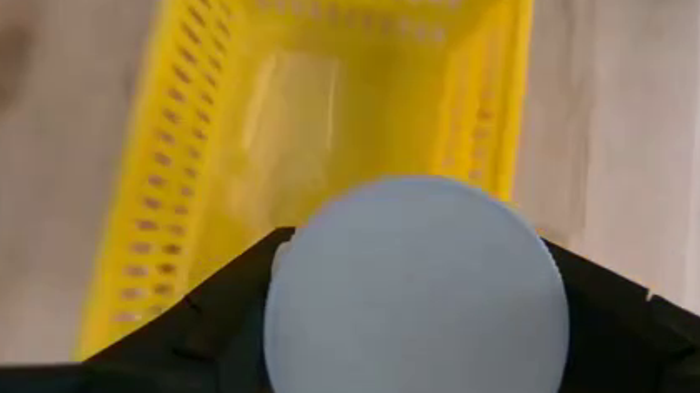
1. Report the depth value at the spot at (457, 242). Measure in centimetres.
approximately 7.7 centimetres
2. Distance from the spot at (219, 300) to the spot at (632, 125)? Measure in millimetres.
approximately 213 millimetres
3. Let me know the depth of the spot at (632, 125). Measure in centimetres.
approximately 23.0 centimetres
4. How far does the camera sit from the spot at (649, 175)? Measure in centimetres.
approximately 22.8 centimetres
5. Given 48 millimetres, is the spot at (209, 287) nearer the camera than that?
no
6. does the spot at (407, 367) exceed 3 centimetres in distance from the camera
yes
